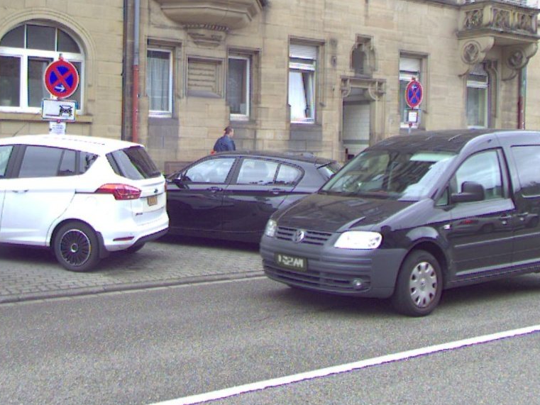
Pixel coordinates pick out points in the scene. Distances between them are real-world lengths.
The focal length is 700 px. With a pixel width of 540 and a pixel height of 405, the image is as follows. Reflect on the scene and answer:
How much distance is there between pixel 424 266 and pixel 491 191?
1259mm

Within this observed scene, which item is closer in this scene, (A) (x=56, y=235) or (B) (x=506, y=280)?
(A) (x=56, y=235)

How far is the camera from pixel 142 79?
15.5m

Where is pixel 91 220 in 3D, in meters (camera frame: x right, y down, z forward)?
(-2.12, 0.21, 8.12)

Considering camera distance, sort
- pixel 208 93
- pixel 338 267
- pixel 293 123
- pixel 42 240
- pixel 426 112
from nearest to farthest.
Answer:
pixel 338 267
pixel 42 240
pixel 208 93
pixel 293 123
pixel 426 112

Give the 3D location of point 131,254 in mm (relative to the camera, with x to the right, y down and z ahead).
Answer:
(-1834, 664, 9125)

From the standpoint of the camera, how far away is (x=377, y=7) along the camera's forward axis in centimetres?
2020

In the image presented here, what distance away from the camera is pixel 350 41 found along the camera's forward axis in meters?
19.7

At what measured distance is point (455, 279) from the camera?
24.6 ft

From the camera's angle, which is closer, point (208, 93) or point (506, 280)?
point (506, 280)

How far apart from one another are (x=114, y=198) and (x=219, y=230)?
2387mm

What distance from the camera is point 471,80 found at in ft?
77.7

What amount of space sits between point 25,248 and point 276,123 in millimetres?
10001

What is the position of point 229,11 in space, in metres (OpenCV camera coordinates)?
(-0.93, -4.22, 15.93)

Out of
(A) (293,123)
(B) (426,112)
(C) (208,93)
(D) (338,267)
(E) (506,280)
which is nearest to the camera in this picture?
(D) (338,267)

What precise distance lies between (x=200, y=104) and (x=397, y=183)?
8.08 meters

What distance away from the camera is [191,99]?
53.5ft

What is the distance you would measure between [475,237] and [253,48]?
10.9 meters

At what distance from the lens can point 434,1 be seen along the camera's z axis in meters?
21.8

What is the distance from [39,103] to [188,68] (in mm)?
6117

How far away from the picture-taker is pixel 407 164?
30.8 ft

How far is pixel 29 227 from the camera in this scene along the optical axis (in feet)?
27.3

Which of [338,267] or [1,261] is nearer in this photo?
[338,267]
